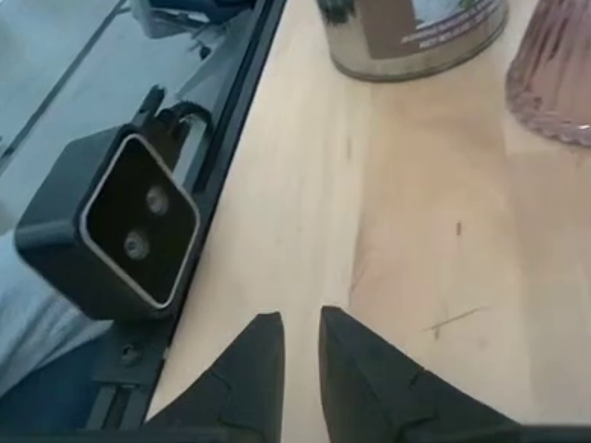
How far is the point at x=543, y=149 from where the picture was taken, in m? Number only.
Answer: 0.166
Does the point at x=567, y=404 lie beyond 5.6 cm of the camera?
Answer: Yes.
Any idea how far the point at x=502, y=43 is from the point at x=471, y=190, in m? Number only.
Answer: 0.081
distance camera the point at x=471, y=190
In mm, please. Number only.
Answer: 164
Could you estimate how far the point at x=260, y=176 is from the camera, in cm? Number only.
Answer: 20.0
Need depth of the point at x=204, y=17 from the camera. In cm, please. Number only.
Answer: 156.3
